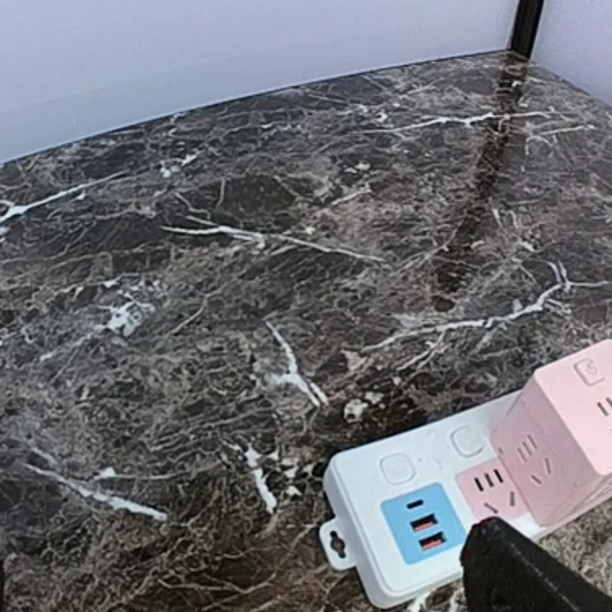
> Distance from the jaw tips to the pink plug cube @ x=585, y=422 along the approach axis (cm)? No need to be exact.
around 9 centimeters
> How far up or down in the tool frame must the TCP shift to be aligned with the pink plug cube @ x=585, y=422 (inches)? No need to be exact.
down by 2 inches
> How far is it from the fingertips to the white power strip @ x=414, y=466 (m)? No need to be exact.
around 0.19 meters
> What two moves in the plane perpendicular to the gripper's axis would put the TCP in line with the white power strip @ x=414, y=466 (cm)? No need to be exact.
right by 9 centimeters, then down by 10 centimeters
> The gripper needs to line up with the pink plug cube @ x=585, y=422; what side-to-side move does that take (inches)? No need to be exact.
right by 6 inches
